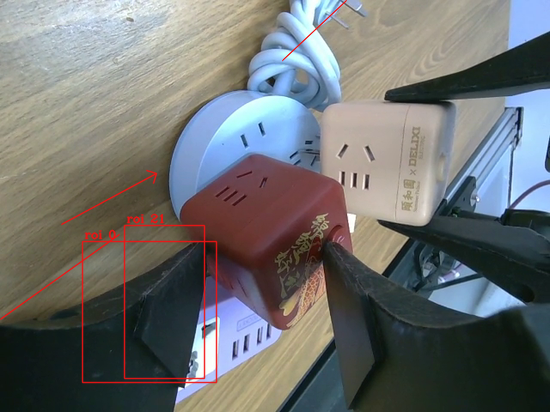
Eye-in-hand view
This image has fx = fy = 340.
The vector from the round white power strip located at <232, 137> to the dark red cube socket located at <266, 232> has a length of 6.4 centimeters.
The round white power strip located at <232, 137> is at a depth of 16.9 centimeters.
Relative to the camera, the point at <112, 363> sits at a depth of 6.5 centimeters.
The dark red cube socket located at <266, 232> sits 12.6 centimeters from the camera.
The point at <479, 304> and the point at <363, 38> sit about 43.0 centimeters from each other.
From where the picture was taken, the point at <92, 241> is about 16.6 centimeters away.
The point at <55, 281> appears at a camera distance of 15.8 centimeters.
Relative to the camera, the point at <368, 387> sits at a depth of 7.9 centimeters.
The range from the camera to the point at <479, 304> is 50.1 centimeters.
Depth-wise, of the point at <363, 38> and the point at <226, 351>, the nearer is the point at <226, 351>.
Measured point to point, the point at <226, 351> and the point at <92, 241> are 9.6 centimeters apart.
